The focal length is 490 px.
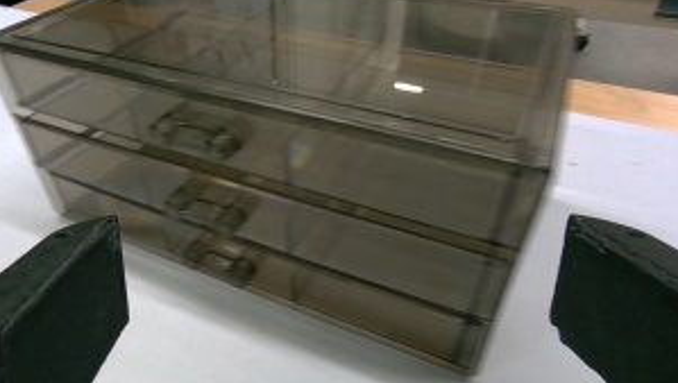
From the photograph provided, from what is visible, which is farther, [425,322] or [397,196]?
[425,322]

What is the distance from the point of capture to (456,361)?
19.8 cm

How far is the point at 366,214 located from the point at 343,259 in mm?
26

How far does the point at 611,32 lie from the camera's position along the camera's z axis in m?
1.636

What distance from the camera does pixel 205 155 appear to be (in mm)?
186

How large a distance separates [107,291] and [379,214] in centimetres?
10.3

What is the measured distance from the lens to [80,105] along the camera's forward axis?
20.3 cm

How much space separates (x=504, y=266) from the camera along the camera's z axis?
0.529 ft

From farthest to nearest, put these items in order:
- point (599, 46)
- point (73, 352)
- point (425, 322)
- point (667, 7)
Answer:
point (599, 46) > point (667, 7) > point (425, 322) > point (73, 352)

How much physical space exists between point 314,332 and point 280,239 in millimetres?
48

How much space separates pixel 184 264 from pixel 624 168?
0.856ft

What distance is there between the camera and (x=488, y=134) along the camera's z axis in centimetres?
15.5

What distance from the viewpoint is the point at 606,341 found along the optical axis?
0.283 ft

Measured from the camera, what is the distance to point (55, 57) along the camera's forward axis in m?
0.195

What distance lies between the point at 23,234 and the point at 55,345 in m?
0.231

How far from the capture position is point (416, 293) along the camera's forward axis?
0.186 meters

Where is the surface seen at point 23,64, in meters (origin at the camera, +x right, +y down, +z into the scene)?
(-0.137, -0.055, 0.203)

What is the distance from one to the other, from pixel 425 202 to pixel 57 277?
0.378 feet

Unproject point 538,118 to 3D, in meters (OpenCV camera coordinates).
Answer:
(0.061, -0.022, 0.157)

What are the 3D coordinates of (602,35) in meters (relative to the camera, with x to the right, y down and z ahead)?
(0.829, -0.496, 1.645)

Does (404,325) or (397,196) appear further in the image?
(404,325)

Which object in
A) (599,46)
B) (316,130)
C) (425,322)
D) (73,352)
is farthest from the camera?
(599,46)

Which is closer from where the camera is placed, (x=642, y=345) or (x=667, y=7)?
(x=642, y=345)
